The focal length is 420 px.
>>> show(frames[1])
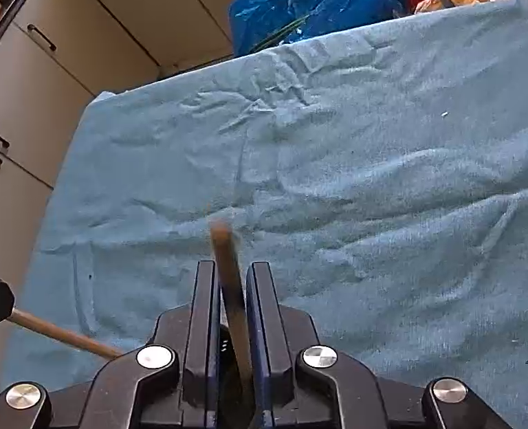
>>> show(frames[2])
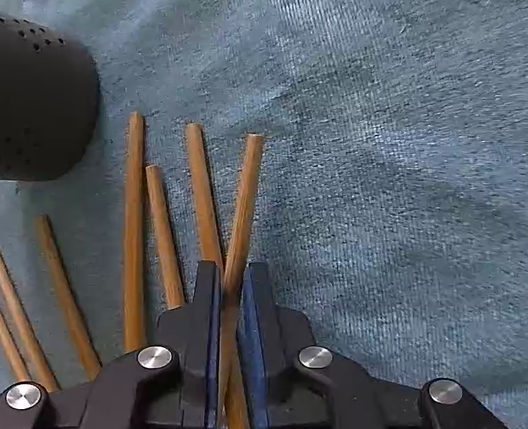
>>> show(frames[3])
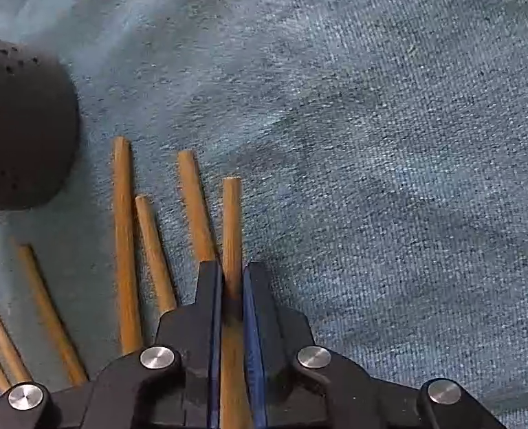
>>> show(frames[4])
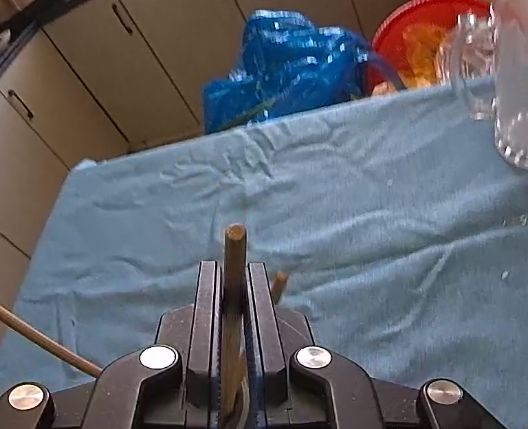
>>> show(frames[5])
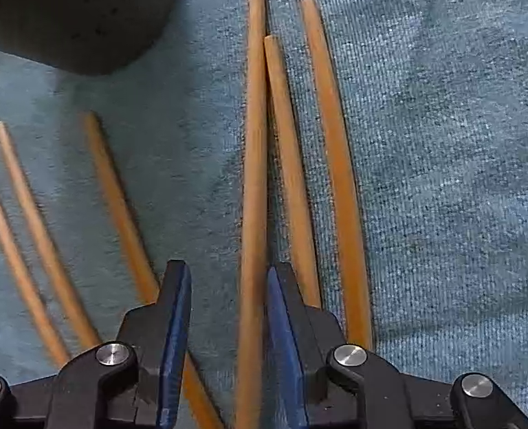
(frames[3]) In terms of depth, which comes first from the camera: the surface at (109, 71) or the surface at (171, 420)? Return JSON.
{"answer": "surface at (171, 420)"}
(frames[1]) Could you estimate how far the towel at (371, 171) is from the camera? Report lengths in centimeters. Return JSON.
{"answer_cm": 32.7}
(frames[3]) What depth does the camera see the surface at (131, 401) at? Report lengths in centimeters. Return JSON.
{"answer_cm": 6.8}
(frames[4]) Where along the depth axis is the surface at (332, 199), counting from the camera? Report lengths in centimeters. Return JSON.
{"answer_cm": 41.8}
